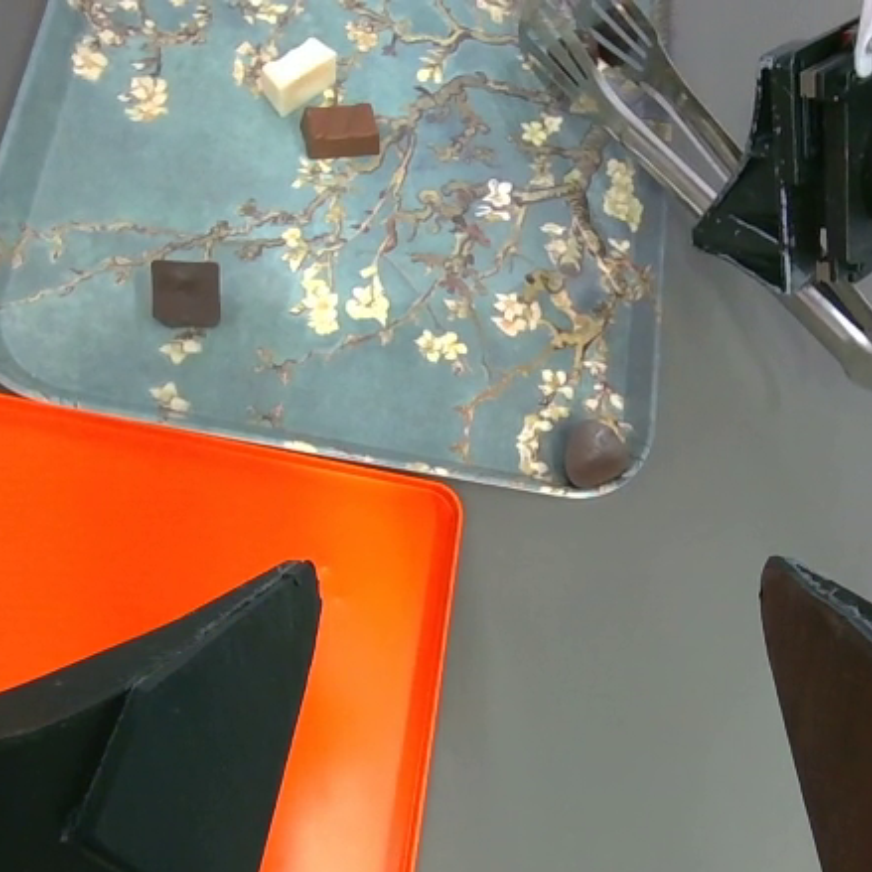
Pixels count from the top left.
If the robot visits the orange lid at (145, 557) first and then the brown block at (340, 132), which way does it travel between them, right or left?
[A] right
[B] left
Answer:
[A]
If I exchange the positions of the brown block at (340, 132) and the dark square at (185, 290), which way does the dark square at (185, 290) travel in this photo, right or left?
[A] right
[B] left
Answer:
[A]
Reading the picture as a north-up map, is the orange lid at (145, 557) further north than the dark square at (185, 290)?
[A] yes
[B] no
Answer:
[B]
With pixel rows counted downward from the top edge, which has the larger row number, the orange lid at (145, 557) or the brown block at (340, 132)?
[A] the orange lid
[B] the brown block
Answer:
[A]
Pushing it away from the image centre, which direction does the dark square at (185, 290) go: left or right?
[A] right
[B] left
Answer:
[B]
